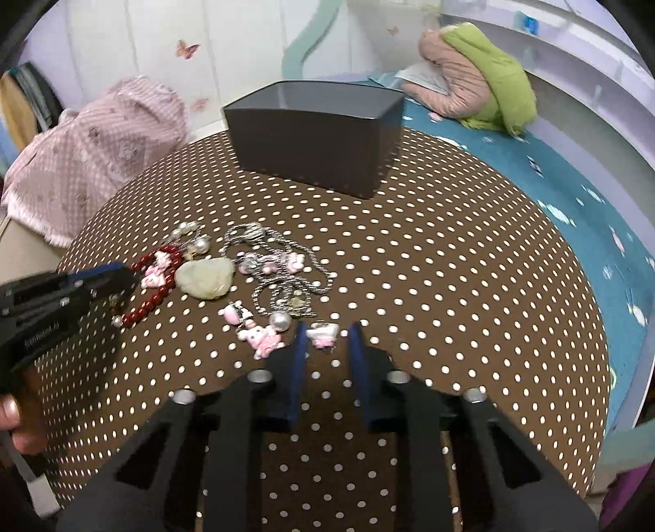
1. Which sits in front relative to the camera, point column 355, row 237 or point column 297, row 448? Reply in plain English.
Should be point column 297, row 448.
2. distance camera the pink charm at column 324, row 334
Reply in plain English.
12.7 cm, roughly.
3. Give the depth of the heaped quilt at column 479, row 88 relative to the camera. Reply in plain English.
About 74.8 cm from the camera.
4. How far is point column 447, row 283 from where the picture was taken? Reply in plain English.
It's roughly 14.5 cm from the lens.
5. What depth would a depth sensor at the camera report for point column 218, row 341? Reply in plain English.
Its depth is about 13.1 cm.
